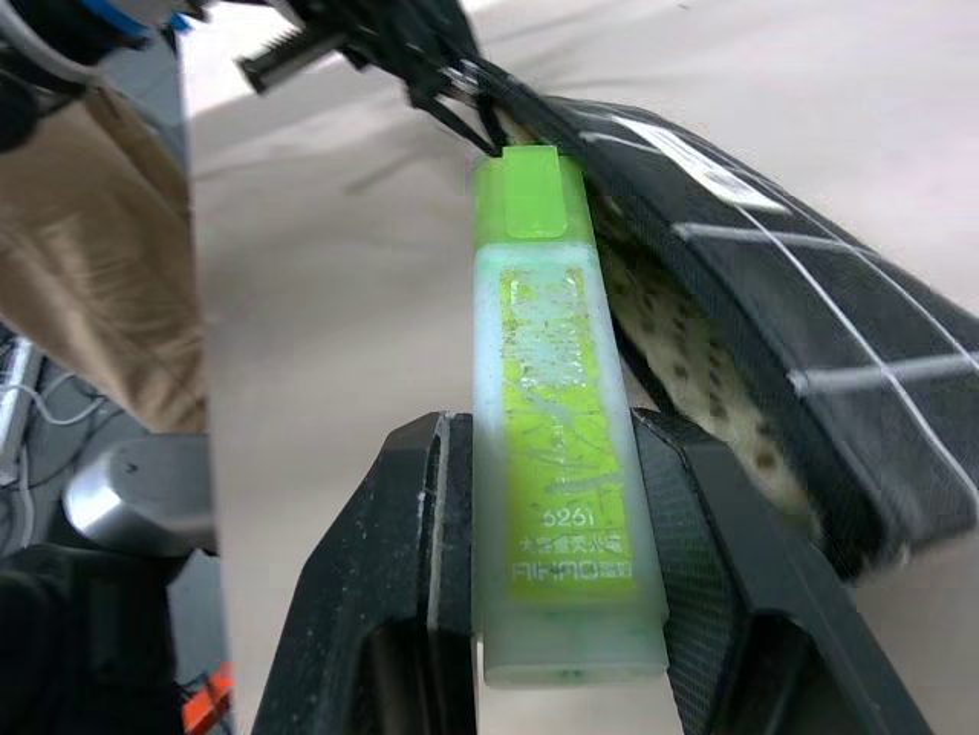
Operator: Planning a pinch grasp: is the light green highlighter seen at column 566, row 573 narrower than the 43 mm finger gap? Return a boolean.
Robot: true
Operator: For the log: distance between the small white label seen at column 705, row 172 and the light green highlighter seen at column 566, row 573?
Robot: 4.5 in
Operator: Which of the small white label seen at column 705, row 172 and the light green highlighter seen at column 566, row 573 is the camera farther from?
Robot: the small white label
